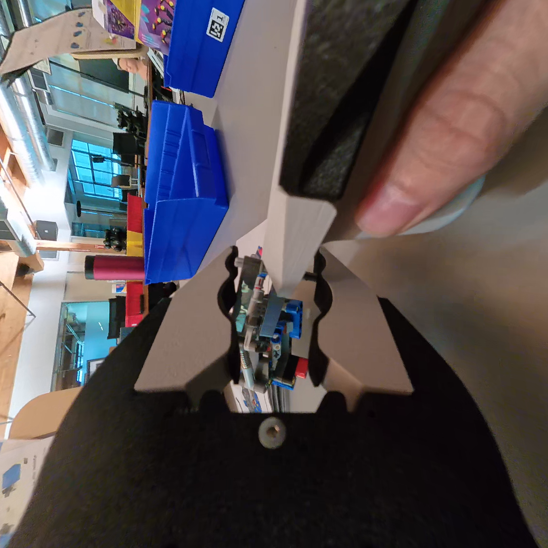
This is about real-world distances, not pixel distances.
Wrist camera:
Q1. If I drew a straight line from point column 116, row 518 to point column 114, row 454, how long would it be?
A1. The segment joining point column 116, row 518 and point column 114, row 454 has a length of 1.3 cm.

Q2. If I drew a straight line from point column 184, row 260 to point column 401, row 360, how long would it be?
A2. The segment joining point column 184, row 260 and point column 401, row 360 has a length of 46.2 cm.

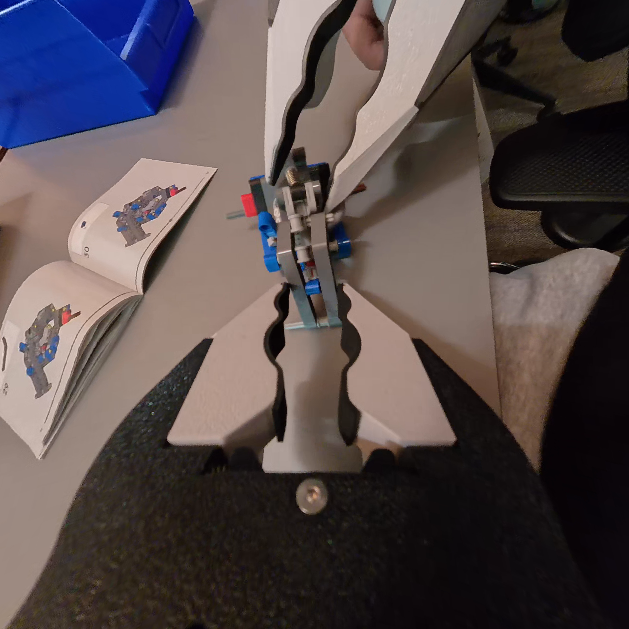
Q3. If I drew a straight line from point column 473, row 201 to point column 184, row 14, how long would it be?
A3. The segment joining point column 473, row 201 and point column 184, row 14 has a length of 43.1 cm.

Q4. If I drew a straight line from point column 351, row 106 to point column 245, row 100, how long would it be?
A4. The segment joining point column 351, row 106 and point column 245, row 100 has a length of 11.6 cm.

